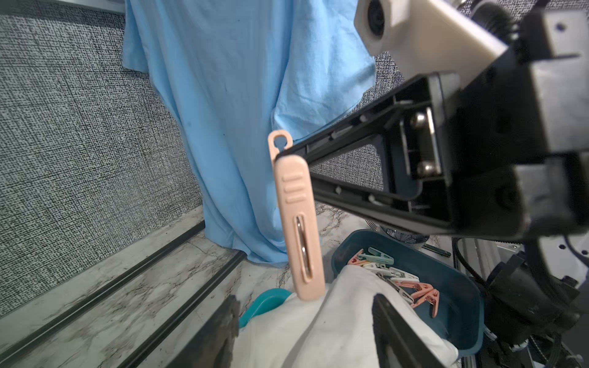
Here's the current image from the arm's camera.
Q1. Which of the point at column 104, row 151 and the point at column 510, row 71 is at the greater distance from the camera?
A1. The point at column 104, row 151

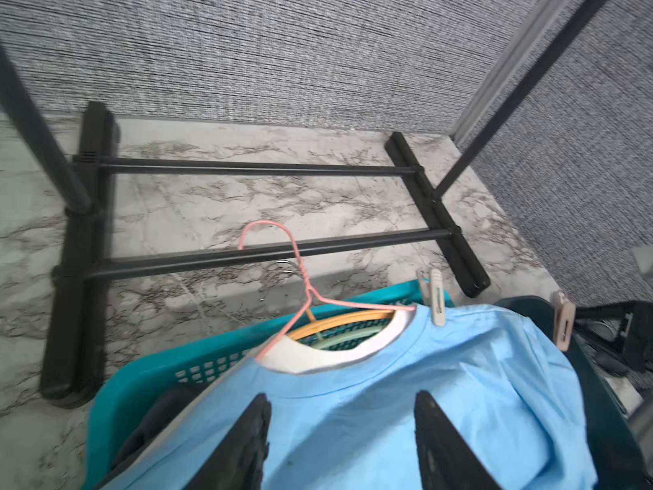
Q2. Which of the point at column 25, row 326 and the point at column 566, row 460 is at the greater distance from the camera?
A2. The point at column 25, row 326

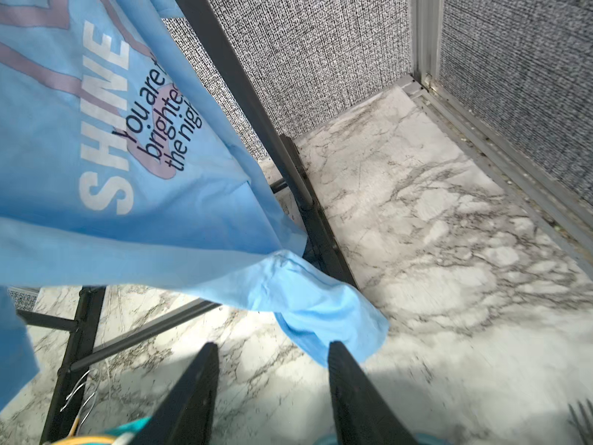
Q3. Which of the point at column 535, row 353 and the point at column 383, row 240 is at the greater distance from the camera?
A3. The point at column 383, row 240

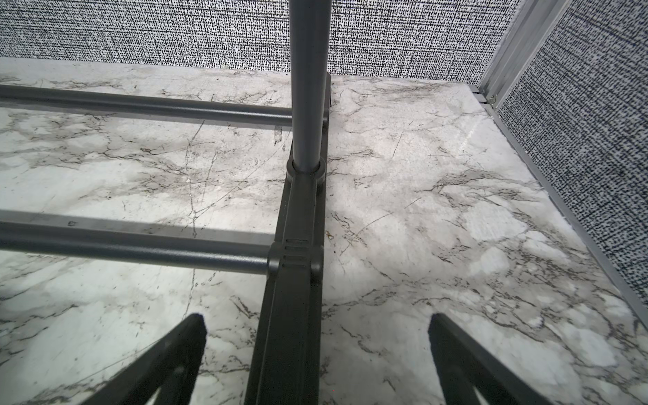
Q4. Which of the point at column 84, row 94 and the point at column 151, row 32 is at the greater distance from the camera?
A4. The point at column 151, row 32

